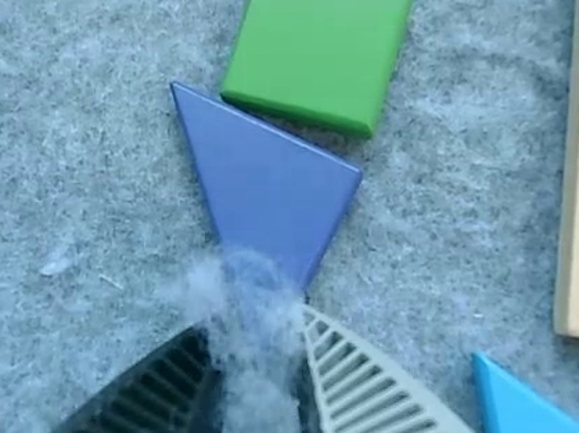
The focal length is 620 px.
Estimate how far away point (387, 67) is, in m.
0.131
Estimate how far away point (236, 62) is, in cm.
13.4
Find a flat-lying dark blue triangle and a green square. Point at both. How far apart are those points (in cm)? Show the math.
Flat-lying dark blue triangle: pixel (279, 192), depth ≈ 13.0 cm
Green square: pixel (326, 24), depth ≈ 13.3 cm
Offset in the image plane ≈ 3.7 cm
Depth offset = 13.3 - 13.0 = 0.3 cm
Straight-line distance = √(offset in the image plane² + depth offset²) = √(3.7² + 0.3²) = 3.7 cm
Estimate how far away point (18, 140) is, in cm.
14.7
